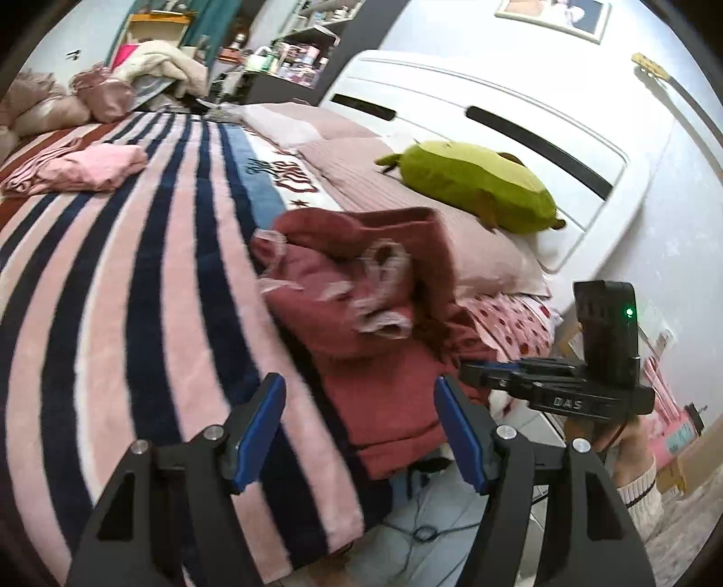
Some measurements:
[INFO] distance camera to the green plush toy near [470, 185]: 19in
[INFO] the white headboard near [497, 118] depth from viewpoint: 25in
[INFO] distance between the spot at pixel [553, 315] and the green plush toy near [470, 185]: 15in
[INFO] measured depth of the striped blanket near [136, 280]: 7in
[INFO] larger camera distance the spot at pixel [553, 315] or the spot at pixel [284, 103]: the spot at pixel [284, 103]
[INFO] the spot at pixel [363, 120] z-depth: 40in
